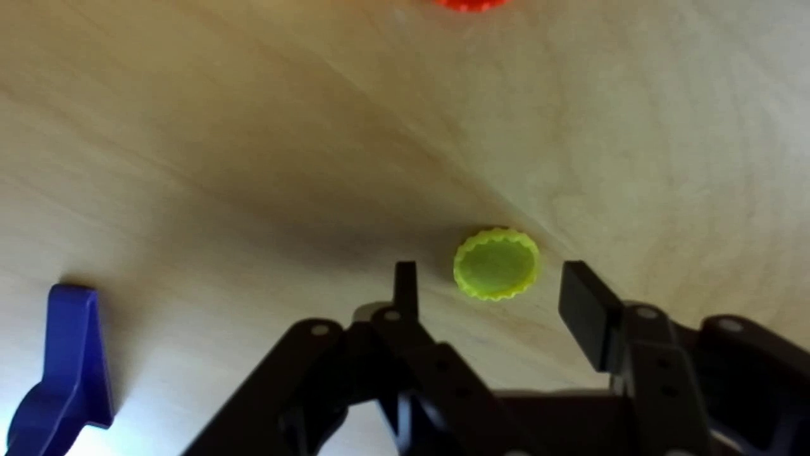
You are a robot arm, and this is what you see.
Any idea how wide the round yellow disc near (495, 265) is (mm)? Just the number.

32

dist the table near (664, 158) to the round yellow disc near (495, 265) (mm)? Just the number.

65

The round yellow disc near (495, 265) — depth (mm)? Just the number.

170

